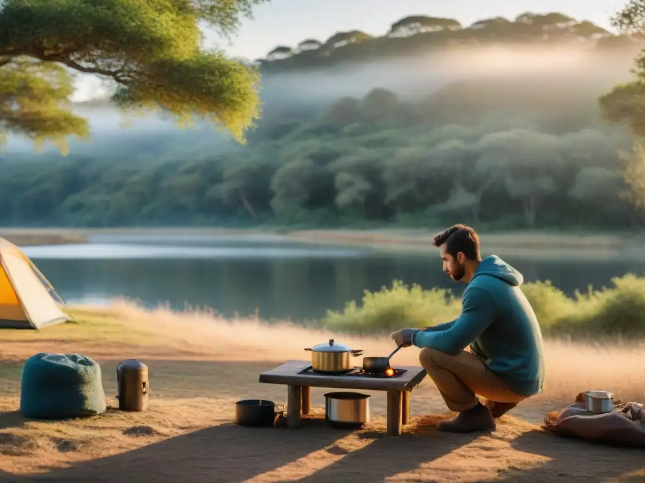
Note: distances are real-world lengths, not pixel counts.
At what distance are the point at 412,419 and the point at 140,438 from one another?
6.02 feet

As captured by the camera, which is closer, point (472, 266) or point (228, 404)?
point (472, 266)

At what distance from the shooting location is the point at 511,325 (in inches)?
181

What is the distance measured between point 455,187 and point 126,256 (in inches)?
1043

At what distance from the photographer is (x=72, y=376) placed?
5.16 metres

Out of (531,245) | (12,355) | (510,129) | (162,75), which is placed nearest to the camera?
(12,355)

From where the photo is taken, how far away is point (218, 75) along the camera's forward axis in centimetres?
1127

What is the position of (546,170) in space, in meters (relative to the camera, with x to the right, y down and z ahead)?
(16.69, -5.28, 58.31)

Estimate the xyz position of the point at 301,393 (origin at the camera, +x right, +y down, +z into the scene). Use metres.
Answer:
(-0.14, 1.03, 5.29)

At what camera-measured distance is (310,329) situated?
1450 cm

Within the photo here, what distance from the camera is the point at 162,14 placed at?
34.6ft

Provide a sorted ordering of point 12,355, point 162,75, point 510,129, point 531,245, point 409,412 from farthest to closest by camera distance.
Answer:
point 510,129, point 531,245, point 162,75, point 12,355, point 409,412

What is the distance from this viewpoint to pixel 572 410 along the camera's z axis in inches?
195

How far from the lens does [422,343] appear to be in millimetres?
4695

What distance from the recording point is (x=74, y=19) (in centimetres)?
977

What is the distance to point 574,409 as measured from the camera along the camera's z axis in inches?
196

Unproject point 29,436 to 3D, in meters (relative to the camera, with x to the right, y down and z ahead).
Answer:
(-1.73, 1.15, 4.63)

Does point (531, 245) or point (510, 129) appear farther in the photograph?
point (510, 129)

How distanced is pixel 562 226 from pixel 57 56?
51.8 m

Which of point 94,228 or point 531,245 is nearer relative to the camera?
point 531,245

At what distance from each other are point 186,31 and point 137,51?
806 mm

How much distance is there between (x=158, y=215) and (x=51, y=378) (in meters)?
75.9

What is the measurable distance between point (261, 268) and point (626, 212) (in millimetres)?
29093
